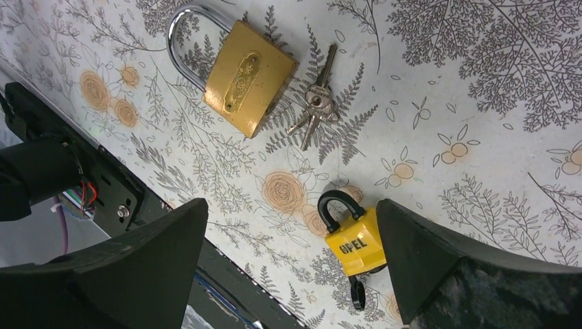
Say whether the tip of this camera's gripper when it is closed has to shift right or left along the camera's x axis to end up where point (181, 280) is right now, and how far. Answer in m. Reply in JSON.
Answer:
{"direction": "left", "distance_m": 0.043}

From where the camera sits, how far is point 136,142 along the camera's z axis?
29.7 cm

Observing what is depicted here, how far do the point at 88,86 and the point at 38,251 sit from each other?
371 millimetres

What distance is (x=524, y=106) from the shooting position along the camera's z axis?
16.5cm

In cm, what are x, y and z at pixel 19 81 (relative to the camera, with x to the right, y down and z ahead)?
(-30.9, -9.8, 33.1)

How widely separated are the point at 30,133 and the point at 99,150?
88 millimetres

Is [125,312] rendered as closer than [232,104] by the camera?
Yes

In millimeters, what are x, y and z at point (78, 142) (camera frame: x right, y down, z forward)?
(-235, -27, 321)

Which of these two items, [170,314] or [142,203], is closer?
[170,314]

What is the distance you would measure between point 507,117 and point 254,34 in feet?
0.53

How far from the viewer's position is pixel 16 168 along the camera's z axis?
27.5 cm

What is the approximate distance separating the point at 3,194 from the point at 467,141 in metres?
0.37

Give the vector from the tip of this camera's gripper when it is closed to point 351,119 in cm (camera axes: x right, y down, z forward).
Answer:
(4.0, -5.2, 5.6)

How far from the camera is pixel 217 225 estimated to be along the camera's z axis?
30.0 cm

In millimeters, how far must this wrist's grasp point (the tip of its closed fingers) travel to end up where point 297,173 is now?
91

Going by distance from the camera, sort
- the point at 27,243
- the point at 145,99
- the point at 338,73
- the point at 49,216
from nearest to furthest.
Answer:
the point at 338,73
the point at 145,99
the point at 49,216
the point at 27,243

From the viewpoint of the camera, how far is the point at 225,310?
34.6 centimetres

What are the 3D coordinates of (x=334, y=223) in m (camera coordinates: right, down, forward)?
(0.031, 0.043, 0.230)

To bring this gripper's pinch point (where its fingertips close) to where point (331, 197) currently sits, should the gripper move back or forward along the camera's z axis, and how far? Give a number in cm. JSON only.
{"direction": "forward", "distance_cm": 7.1}

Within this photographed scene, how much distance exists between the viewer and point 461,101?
176mm

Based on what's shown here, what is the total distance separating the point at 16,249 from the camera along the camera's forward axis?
52.5cm

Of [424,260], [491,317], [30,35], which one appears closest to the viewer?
[491,317]

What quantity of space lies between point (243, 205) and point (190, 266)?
152 mm

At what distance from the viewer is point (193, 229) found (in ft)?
0.42

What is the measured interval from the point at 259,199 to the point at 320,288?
105 mm

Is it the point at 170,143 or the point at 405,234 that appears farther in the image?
the point at 170,143

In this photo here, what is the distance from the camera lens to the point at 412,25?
0.557 ft
